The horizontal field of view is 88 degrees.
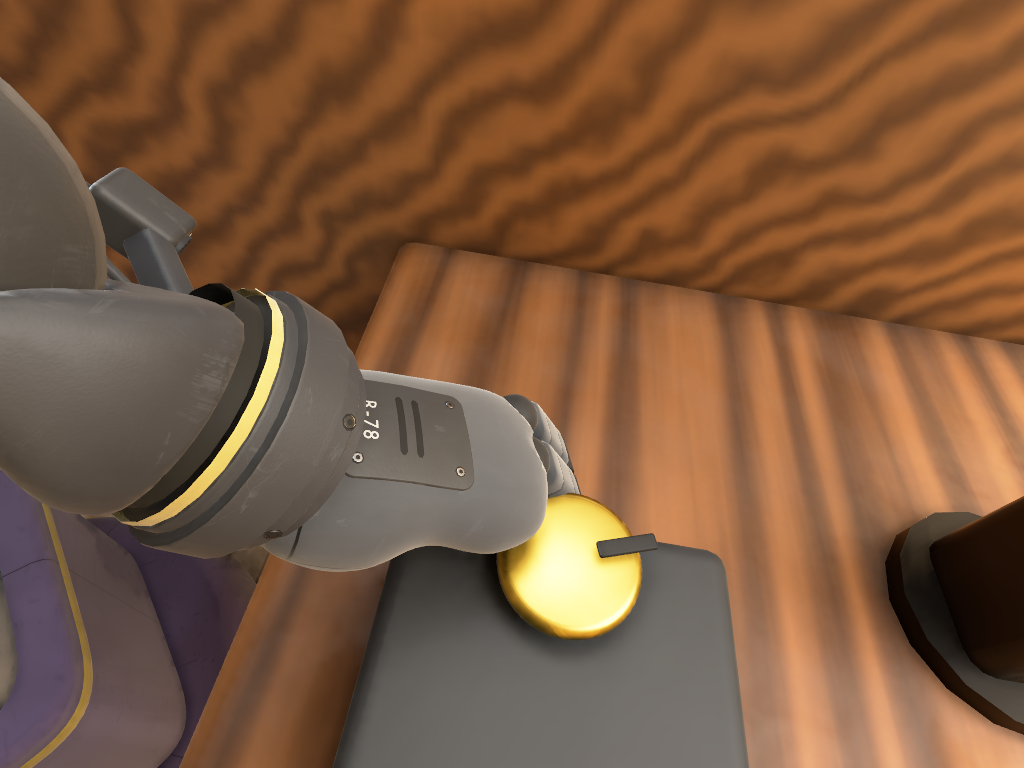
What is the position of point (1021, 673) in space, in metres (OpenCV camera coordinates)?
(0.230, 0.131, 0.238)

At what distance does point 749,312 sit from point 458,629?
335mm

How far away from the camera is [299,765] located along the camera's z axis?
0.698 ft

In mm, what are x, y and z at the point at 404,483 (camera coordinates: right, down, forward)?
(-29, 27, 142)

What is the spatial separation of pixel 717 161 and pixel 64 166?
13.39 inches

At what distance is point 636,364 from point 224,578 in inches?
30.05

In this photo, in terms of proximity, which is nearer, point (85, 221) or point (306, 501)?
point (85, 221)

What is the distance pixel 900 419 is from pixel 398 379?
0.355m

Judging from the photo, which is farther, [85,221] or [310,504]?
[310,504]

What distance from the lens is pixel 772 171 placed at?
337mm

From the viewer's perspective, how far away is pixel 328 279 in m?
0.463

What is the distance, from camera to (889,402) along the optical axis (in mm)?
366

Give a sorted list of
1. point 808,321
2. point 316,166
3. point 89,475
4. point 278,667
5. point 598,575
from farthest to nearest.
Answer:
point 808,321 → point 316,166 → point 278,667 → point 598,575 → point 89,475

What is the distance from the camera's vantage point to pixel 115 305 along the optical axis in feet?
0.271

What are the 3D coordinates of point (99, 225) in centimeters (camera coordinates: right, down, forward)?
(-7.7, -2.9, 9.8)

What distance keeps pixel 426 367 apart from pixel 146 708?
57.8 cm

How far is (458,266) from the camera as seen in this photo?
407 mm

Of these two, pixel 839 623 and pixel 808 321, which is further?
pixel 808 321

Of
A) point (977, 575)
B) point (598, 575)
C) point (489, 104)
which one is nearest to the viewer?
point (598, 575)

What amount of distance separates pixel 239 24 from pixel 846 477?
45.4cm

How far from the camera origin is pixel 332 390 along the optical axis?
116mm

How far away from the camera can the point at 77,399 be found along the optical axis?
0.078 meters

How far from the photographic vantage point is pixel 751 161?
334 mm
